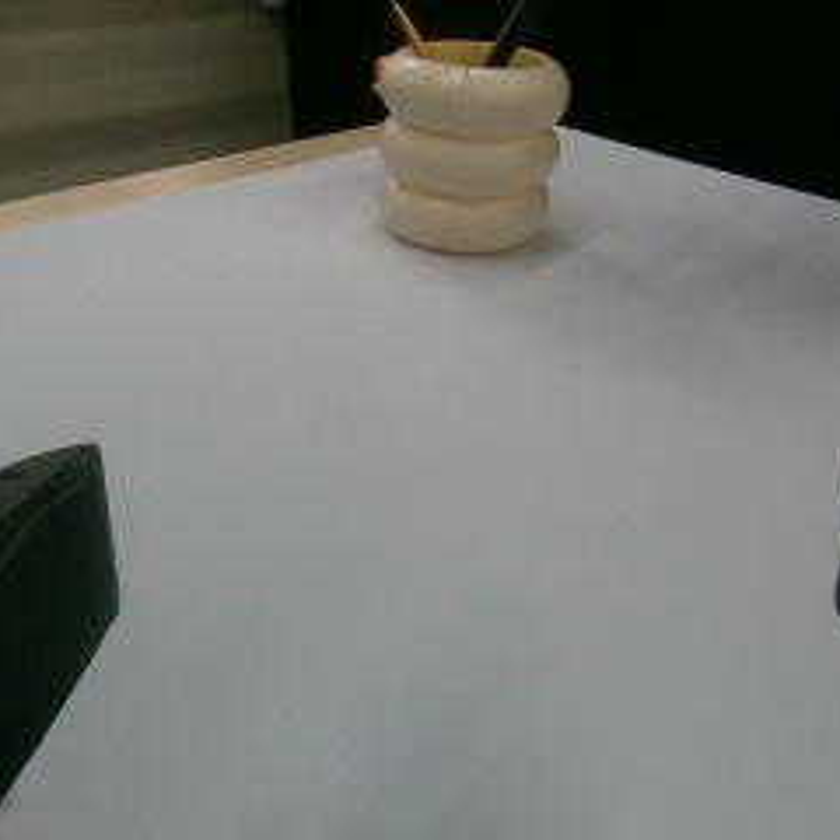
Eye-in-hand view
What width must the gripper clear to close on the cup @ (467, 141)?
~9.8 cm
